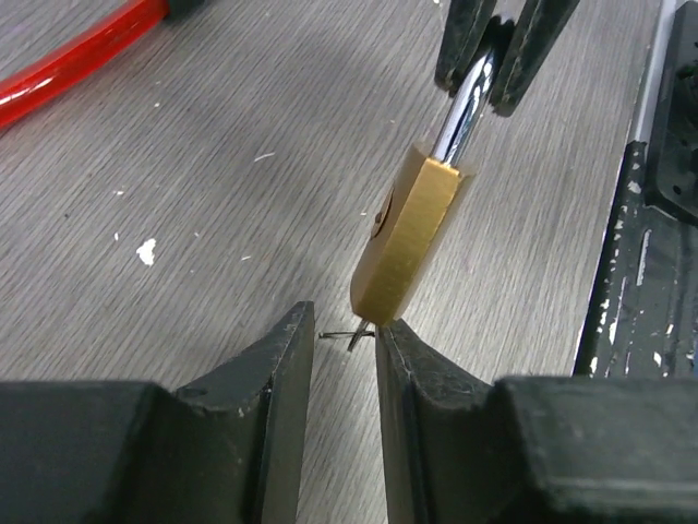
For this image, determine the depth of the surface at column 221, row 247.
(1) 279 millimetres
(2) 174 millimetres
(2)
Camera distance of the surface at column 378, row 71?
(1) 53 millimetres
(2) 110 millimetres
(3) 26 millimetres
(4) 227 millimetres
(4)
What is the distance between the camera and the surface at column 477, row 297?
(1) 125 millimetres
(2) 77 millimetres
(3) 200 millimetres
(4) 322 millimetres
(3)
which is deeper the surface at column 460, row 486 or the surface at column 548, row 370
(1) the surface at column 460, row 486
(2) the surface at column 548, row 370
(2)
